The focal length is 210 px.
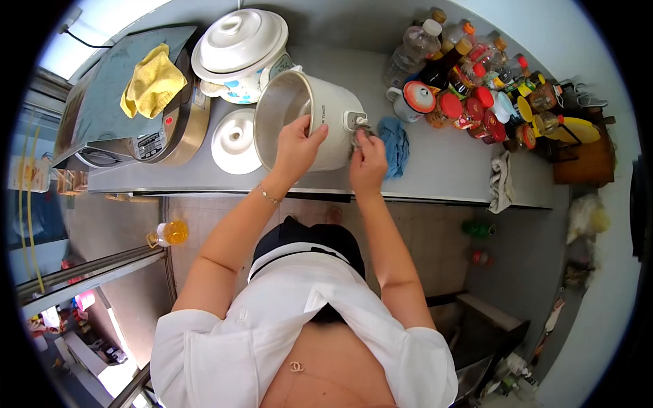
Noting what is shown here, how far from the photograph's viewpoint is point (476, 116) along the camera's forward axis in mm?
451

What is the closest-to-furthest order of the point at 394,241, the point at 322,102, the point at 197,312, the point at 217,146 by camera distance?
the point at 197,312 → the point at 322,102 → the point at 394,241 → the point at 217,146

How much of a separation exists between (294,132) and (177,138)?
0.29 metres

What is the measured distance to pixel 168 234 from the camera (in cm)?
115.4

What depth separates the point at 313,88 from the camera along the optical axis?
292 millimetres

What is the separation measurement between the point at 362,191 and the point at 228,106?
0.44 metres

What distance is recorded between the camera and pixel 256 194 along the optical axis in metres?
0.28

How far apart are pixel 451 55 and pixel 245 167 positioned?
0.60 metres

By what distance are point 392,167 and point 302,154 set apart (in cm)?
31.0

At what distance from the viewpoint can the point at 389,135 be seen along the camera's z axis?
0.50m

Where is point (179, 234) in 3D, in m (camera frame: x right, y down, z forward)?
(-1.067, 0.184, 1.217)

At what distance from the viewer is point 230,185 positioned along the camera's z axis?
0.55 m

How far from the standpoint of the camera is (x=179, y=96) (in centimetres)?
31.0

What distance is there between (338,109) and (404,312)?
0.35 m

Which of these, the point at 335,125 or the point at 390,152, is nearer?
the point at 335,125

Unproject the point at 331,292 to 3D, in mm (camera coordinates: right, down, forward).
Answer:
(4, 100, 238)

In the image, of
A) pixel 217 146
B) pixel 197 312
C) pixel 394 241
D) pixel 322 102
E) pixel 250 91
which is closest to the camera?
pixel 197 312

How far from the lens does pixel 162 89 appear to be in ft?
0.90

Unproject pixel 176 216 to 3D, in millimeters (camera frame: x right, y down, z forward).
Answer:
(-1133, 59, 1268)

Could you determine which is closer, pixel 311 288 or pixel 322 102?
pixel 311 288

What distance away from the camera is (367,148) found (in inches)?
13.62

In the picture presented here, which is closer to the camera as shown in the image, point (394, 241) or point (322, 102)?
point (322, 102)

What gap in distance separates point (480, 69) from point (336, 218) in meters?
1.12
